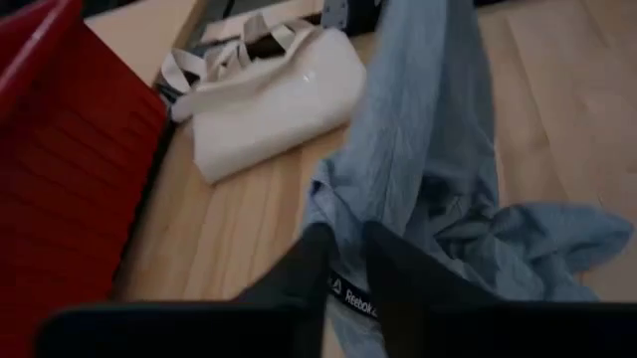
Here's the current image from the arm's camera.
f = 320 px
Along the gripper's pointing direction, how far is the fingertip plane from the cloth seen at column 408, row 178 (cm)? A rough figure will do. around 3 centimeters
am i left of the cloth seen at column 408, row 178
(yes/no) yes
